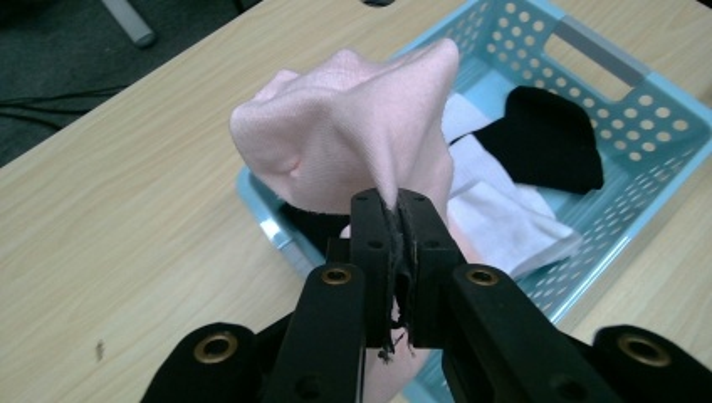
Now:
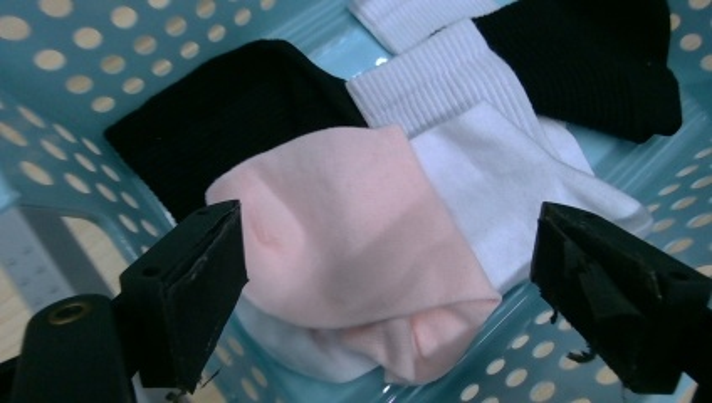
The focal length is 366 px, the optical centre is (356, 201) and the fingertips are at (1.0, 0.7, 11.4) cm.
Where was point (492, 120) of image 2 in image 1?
[486, 190]
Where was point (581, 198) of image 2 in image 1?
[540, 229]
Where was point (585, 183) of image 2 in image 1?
[541, 221]
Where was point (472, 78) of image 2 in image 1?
[476, 167]
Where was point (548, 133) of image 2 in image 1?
[523, 194]
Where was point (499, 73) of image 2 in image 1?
[490, 163]
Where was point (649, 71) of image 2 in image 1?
[581, 152]
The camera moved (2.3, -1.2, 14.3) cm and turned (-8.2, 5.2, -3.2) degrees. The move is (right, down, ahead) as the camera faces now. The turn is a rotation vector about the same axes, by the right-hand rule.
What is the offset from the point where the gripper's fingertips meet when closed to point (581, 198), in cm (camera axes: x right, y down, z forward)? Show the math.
Match in image 1: (540, 229)
Lens distortion: small
Corrected for the turn = (540, 229) rotated by (8.2, -5.2, 3.2) degrees = (499, 185)
Shift in x = 499 - 581 = -82 px
Pixels from centre = 499 - 356 = 143 px
Depth = (focal length * move right - pixels from centre * move ahead) / shift = (366 * 2.3 - 143 * 14.3) / (-82) = (841.8 - 2044.9) / (-82) = -1203.1 / (-82) = 14.7 cm
Right of the camera = (x - centre x) * depth / focal length = (581 - 356) * 14.7 / 366 = 9.0 cm
Down from the camera = (y - centre y) * depth / focal length = (198 - 201) * 14.7 / 366 = -0.1 cm
Offset = (right, down, depth) - fingertips = (9.0, -0.1, 14.7) - (1.0, 0.7, 11.4) = (8.0, -0.8, 3.3) cm
If I closed now, would that point be between the fingertips? no
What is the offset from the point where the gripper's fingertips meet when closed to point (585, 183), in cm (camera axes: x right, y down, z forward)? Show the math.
Match in image 1: (541, 221)
Lens distortion: small
Corrected for the turn = (541, 221) rotated by (8.2, -5.2, 3.2) degrees = (501, 178)
Shift in x = 501 - 585 = -84 px
Pixels from centre = 501 - 356 = 145 px
Depth = (focal length * move right - pixels from centre * move ahead) / shift = (366 * 2.3 - 145 * 14.3) / (-84) = (841.8 - 2073.5) / (-84) = -1231.7 / (-84) = 14.7 cm
Right of the camera = (x - centre x) * depth / focal length = (585 - 356) * 14.7 / 366 = 9.2 cm
Down from the camera = (y - centre y) * depth / focal length = (183 - 201) * 14.7 / 366 = -0.7 cm
Offset = (right, down, depth) - fingertips = (9.2, -0.7, 14.7) - (1.0, 0.7, 11.4) = (8.2, -1.4, 3.3) cm
If I closed now, would that point be between the fingertips? no
